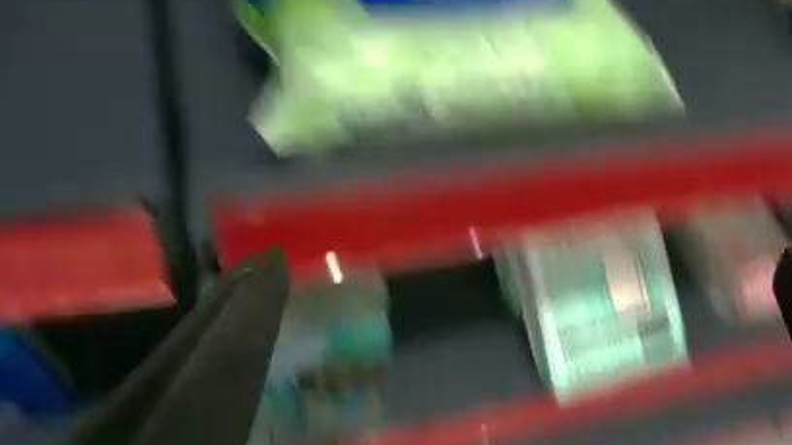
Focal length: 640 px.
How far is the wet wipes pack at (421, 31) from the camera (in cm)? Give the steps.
Physical size ≈ 16.1 cm
Opposite edges: (266, 47), (617, 11)
Apparent size = √((617 - 266)² + (47 - 11)²) = 353 px
Distance = focal length · physical size / apparent size = 640 · 16.1 / 353 = 29.2 cm
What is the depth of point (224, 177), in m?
0.268
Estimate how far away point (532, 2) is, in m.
0.289
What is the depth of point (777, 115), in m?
0.363
